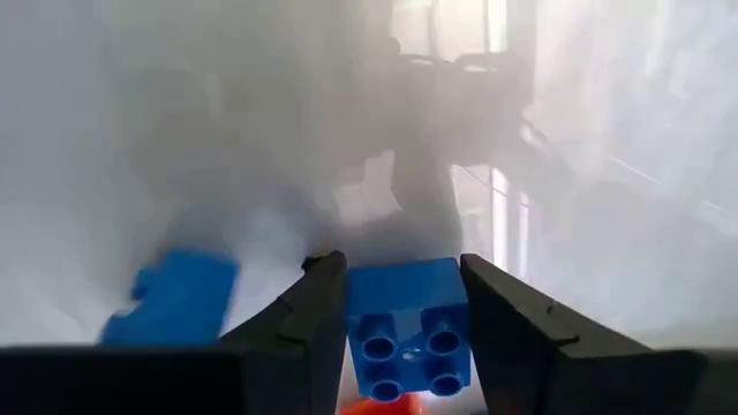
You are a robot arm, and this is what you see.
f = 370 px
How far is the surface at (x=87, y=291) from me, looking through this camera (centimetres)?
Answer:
Approximately 10.0 cm.
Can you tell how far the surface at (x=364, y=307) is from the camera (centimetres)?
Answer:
Approximately 8.9 cm.
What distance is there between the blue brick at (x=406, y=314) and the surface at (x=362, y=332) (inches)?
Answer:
Approximately 0.5 in.
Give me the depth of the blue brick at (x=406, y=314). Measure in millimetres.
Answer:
Approximately 88 mm.
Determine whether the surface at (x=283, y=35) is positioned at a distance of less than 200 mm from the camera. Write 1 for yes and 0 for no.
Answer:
1
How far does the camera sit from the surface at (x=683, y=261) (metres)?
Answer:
Approximately 0.122 m.
